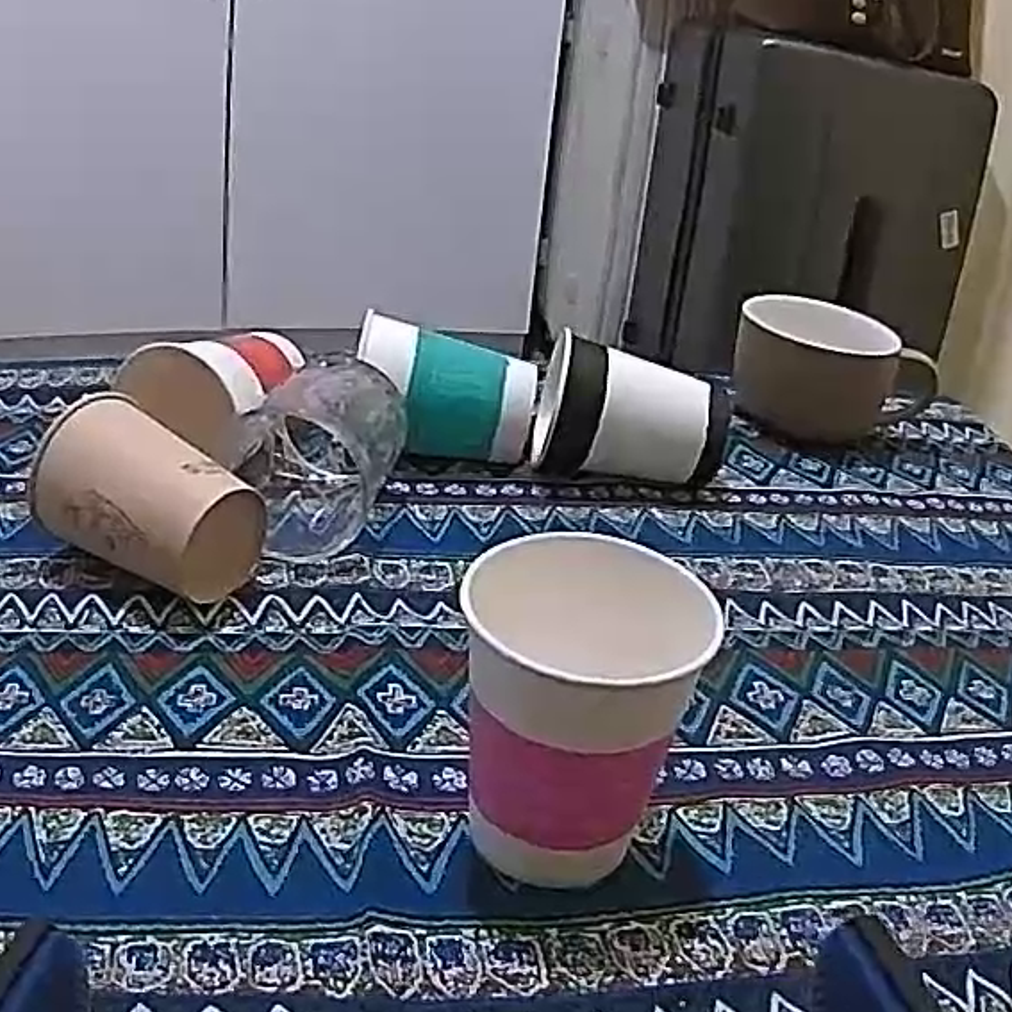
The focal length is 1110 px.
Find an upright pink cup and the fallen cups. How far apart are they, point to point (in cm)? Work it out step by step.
Upright pink cup: pixel (586, 732), depth ≈ 29.4 cm
Fallen cups: pixel (147, 520), depth ≈ 41.7 cm
Difference across the image ≈ 17.2 cm
Depth difference = 41.7 - 29.4 = 12.3 cm
Total distance = sqrt(difference across the image^2 + depth difference^2) = sqrt(17.2^2 + 12.3^2) = 21.1 cm
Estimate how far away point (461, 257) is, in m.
1.697
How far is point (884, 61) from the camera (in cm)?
111.3
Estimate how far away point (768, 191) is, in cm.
119.5
